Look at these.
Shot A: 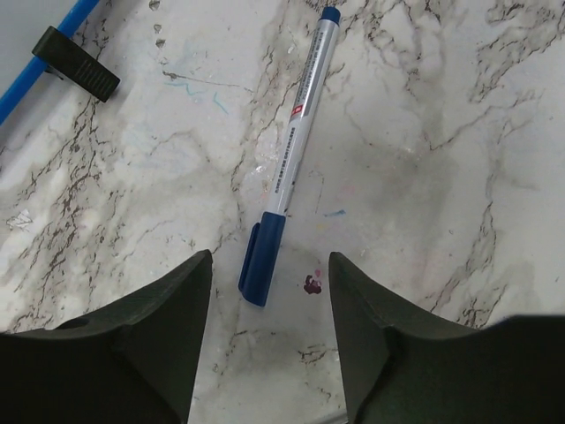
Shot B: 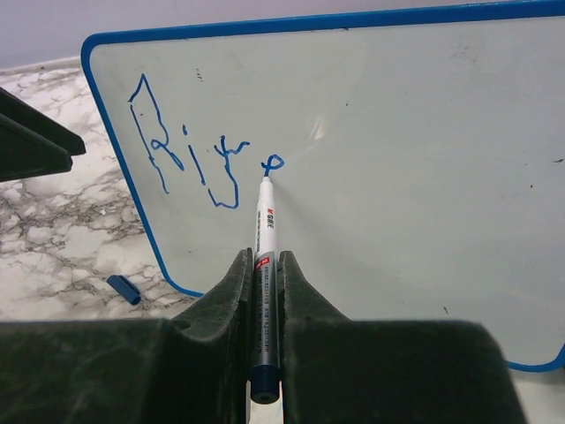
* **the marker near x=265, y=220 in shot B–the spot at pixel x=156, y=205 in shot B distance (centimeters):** 13
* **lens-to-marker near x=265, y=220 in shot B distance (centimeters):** 16
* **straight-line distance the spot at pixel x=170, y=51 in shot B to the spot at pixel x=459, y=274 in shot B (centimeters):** 20
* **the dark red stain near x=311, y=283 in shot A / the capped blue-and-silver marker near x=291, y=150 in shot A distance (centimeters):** 6
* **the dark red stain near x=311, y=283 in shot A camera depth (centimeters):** 17
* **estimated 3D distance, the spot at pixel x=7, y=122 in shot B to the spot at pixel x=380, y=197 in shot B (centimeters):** 20
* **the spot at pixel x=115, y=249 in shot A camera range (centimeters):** 16
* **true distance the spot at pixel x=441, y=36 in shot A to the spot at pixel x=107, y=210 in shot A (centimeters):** 18
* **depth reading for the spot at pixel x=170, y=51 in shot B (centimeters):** 18
